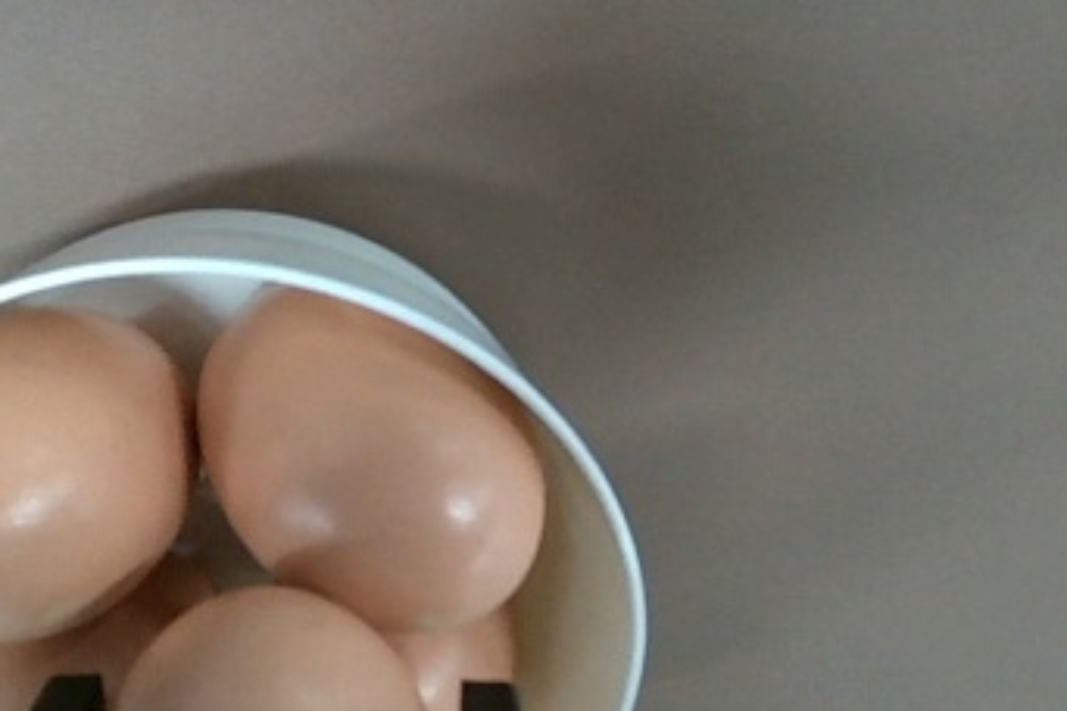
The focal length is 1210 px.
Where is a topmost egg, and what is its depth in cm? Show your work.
Location: (372, 466)
Edge pixels: (200, 386), (539, 545)
Span in pixels = sqrt((539 - 200)**2 + (545 - 386)**2) = 374 px
True span ~ 5.1 cm
Depth = focal length * true span / span in pixels = 1210 * 5.1 / 374 = 16.5 cm
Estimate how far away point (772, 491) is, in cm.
20.7
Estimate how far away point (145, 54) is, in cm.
17.5
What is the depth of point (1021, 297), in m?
0.190
